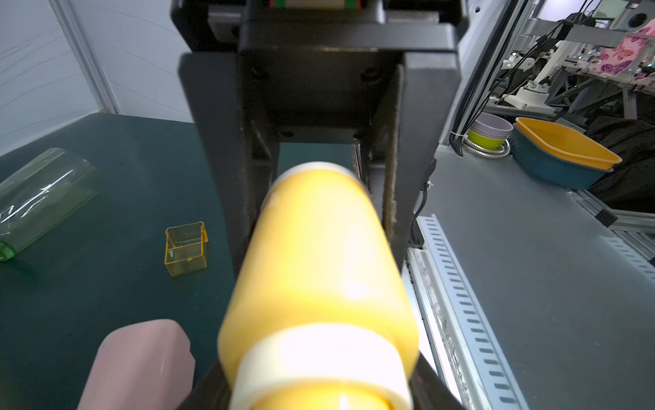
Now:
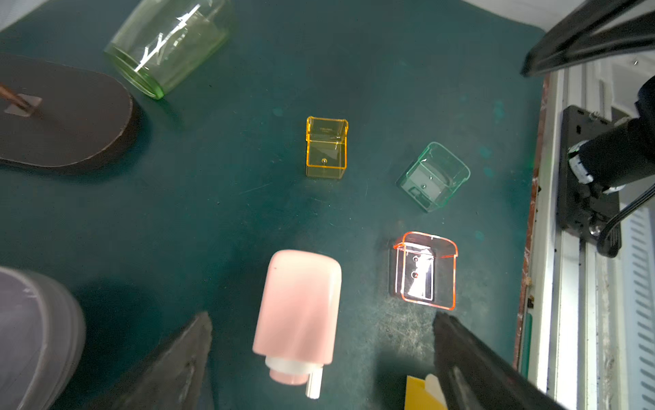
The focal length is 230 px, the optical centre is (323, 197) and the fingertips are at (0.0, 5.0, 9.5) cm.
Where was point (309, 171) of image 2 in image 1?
[171, 269]
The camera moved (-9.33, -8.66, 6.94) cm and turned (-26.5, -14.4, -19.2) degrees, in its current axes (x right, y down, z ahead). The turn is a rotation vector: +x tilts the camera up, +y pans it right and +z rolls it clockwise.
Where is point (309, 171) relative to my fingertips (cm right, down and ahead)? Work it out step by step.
Same point in image 1: (171, 269)
Lens distortion: small
With the camera's turn undone = (171, 269) rotated by (26.5, 14.4, 19.2) degrees = (246, 120)
Parallax in x = 246 - 309 = -63 px
Pixels from centre = 246 - 323 = -77 px
Depth = (focal length * move right - pixels from centre * move ahead) / parallax = (230 * (-9.33) - (-77) * 6.94) / (-63) = (-2145.9 - (-534.38)) / (-63) = -1611.52 / (-63) = 25.6 cm
Right of the camera = (x - centre x) * depth / focal length = (309 - 323) * 25.6 / 230 = -1.6 cm
Down from the camera = (y - centre y) * depth / focal length = (171 - 197) * 25.6 / 230 = -2.9 cm
From the fingertips = (right, down, depth) - fingertips = (-1.6, -2.9, 25.6) - (0.0, 5.0, 9.5) = (-1.6, -7.9, 16.1) cm
Would the fingertips close on that exact spot? no
